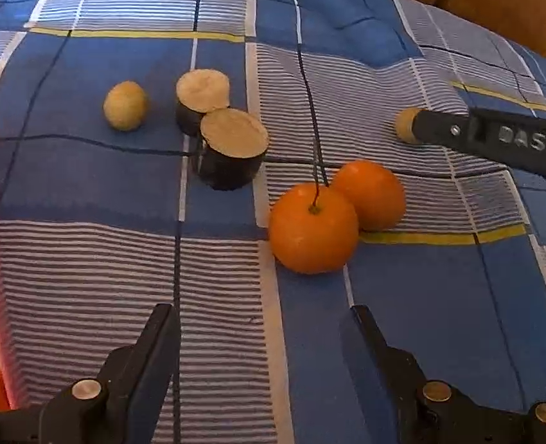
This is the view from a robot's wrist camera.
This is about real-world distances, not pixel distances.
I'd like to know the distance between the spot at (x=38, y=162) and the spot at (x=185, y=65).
roughly 12 cm
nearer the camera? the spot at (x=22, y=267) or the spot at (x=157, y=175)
the spot at (x=22, y=267)
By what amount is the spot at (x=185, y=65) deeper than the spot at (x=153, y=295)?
roughly 9 cm
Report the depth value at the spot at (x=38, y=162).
roughly 18 cm
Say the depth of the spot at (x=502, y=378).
roughly 17 cm
